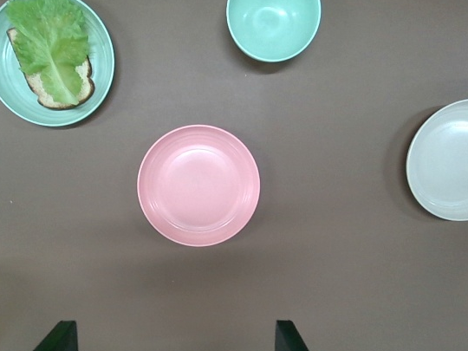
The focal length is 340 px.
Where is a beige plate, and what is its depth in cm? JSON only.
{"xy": [446, 159], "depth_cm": 54.3}
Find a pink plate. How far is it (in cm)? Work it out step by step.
Position in the image: (198, 185)
Edge pixels: (137, 185), (260, 185)
Size in the image = 260 − 137 = 123 px
Actual size ≈ 19.8 cm
Depth = focal length × actual size ÷ size in the image = 340 × 19.8 ÷ 123 = 54.7 cm
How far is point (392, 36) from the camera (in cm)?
52.4
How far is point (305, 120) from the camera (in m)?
0.546
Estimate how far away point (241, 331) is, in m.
0.603
